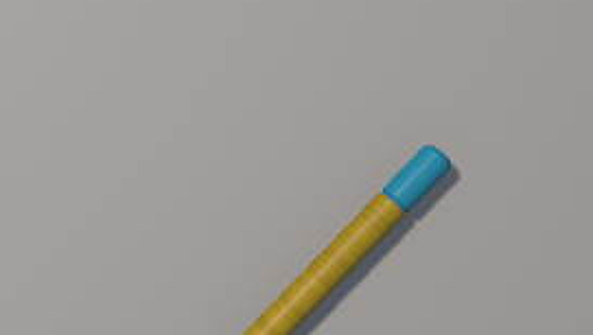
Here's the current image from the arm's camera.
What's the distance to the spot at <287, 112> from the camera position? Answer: 195 mm
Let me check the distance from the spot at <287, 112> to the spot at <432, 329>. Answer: 58 mm
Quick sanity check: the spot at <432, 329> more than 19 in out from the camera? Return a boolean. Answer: false
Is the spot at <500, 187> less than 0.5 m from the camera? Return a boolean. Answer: true
